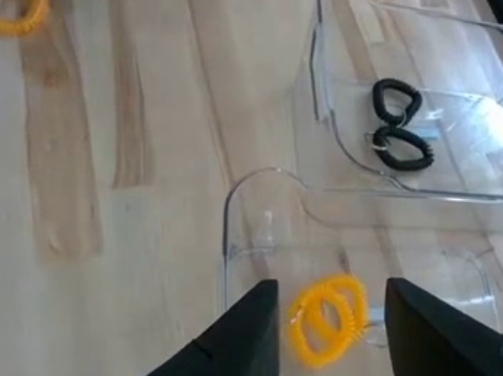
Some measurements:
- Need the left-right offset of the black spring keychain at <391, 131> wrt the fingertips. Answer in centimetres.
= 7.3 to the right
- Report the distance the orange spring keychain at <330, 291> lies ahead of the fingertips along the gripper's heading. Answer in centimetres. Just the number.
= 20.6
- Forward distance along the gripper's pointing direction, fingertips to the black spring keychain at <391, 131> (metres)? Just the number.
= 0.329
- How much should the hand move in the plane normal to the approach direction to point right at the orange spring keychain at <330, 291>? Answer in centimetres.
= 1.3 to the right and 11.0 down
